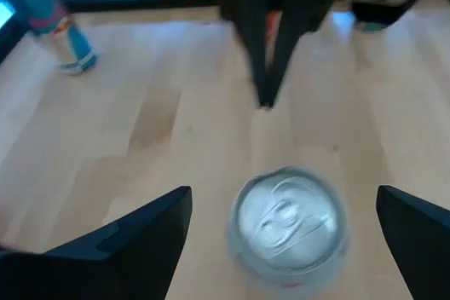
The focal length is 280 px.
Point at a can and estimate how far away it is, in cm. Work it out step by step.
Location: (40, 9)
Opposite edges: (36, 38), (70, 14)
Span in the image = sqrt((70 - 36)^2 + (38 - 14)^2) = 42 px
Real span: about 5.1 cm
Distance from the camera = focal length * real span / span in the image = 280 * 5.1 / 42 = 34.0 cm
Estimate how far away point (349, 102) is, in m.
0.336
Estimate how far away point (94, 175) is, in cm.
29.3
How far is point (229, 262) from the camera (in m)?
0.237
